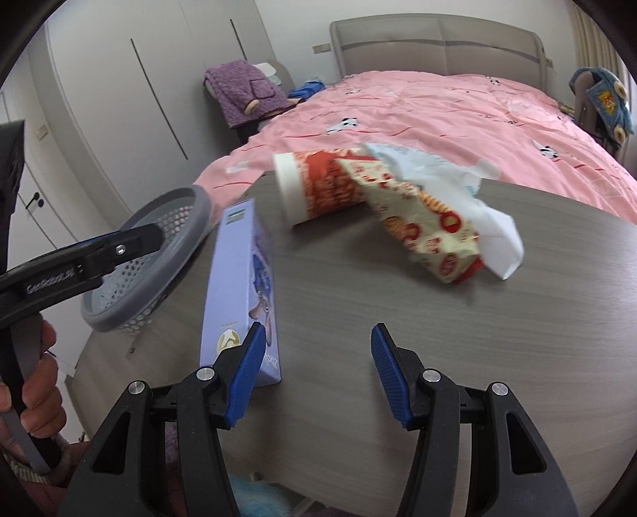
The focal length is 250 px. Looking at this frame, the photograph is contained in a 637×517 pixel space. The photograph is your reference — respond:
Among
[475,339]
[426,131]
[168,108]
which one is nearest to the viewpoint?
[475,339]

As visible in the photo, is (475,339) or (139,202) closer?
(475,339)

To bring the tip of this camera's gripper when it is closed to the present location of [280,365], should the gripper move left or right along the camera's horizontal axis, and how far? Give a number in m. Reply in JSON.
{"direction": "left", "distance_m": 0.026}

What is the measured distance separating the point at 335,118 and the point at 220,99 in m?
0.93

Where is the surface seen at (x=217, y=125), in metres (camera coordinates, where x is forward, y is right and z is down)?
(1.425, -0.717, -1.001)

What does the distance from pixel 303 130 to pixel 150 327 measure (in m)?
0.68

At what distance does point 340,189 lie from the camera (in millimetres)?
191

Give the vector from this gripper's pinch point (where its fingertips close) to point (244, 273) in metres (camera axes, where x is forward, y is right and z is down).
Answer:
(0.020, -0.048, -0.032)

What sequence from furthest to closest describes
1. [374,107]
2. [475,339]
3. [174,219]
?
[374,107] > [174,219] > [475,339]

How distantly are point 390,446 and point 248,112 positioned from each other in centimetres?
156.8

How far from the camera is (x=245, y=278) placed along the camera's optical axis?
0.15 m

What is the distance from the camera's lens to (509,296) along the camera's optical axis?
132 millimetres

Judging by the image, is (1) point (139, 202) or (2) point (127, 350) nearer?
(2) point (127, 350)

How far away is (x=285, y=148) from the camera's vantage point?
57.3 centimetres

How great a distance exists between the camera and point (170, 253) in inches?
8.69

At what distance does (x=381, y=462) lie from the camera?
0.10m

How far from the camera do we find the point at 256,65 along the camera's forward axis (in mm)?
1374

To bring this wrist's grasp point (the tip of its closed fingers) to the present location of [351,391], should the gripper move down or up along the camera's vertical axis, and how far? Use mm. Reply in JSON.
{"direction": "down", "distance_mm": 35}

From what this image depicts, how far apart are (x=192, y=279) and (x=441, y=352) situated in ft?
0.76

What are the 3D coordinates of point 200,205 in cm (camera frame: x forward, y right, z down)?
(27.0, -14.6, -7.6)

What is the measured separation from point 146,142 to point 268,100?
30.79 inches

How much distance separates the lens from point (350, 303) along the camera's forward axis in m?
0.17

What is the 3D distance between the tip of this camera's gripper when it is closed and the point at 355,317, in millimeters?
38

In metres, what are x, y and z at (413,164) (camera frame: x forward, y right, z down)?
(0.176, 0.076, -0.082)

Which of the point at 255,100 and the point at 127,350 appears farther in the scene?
the point at 255,100

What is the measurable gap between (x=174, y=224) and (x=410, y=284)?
16.42 inches

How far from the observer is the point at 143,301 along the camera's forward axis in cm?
20.2
